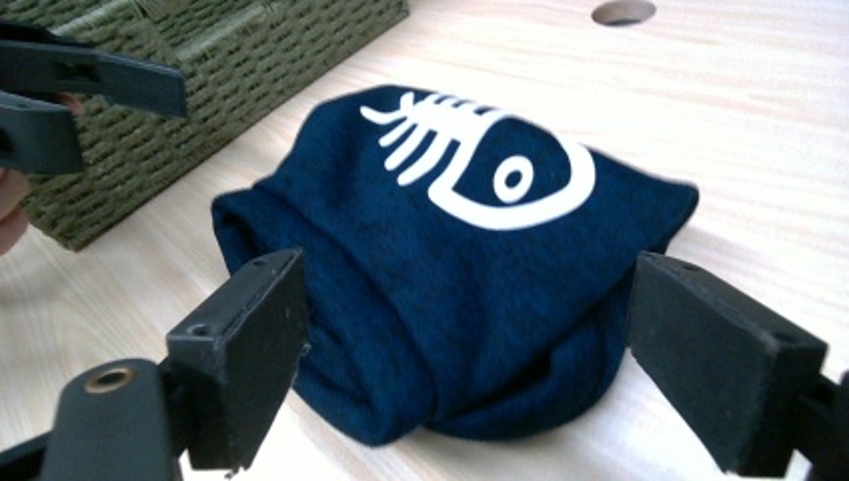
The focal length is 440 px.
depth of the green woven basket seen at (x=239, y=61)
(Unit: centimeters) 35.4 cm
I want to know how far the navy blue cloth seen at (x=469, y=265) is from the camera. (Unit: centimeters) 18.7 cm
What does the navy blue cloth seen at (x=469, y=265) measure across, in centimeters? 20.2 cm
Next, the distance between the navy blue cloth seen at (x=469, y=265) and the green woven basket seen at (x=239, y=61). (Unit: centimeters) 28.6 cm
